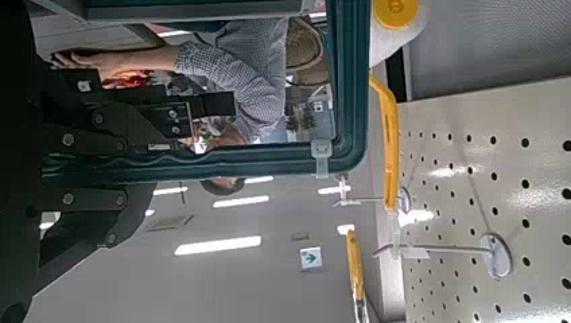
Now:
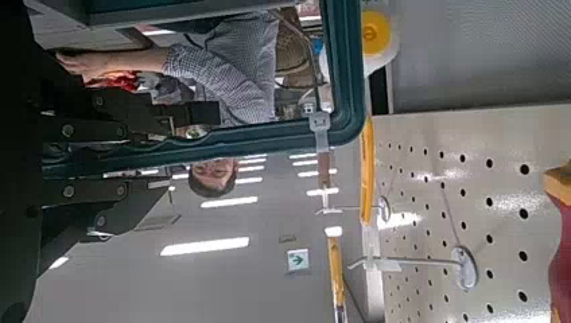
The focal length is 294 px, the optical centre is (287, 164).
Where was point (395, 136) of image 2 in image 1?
[415, 124]
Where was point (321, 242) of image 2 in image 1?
[333, 241]
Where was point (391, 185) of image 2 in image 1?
[411, 174]
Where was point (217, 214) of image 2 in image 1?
[229, 214]
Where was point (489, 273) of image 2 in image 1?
[526, 261]
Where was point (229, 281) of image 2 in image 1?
[243, 280]
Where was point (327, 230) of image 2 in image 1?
[340, 229]
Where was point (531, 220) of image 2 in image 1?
out of view
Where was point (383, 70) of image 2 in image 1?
[400, 54]
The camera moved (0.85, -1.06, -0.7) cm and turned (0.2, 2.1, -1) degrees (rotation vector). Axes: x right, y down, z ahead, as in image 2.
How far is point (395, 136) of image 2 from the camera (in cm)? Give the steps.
In image 1: (415, 124)
Lens distortion: small
Without the rotation = (415, 124) rotated by (-0.2, -2.1, 1) degrees = (403, 128)
Disparity in x = 403 − 395 = 8 px, too small to triangulate
Depth by eye ≈ 36.2 cm
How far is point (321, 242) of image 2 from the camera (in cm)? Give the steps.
In image 1: (333, 241)
Lens distortion: small
Without the rotation = (333, 241) rotated by (-0.2, -2.1, 1) degrees = (321, 242)
Disparity in x = 321 − 321 = 0 px, too small to triangulate
Depth by eye ≈ 327.8 cm
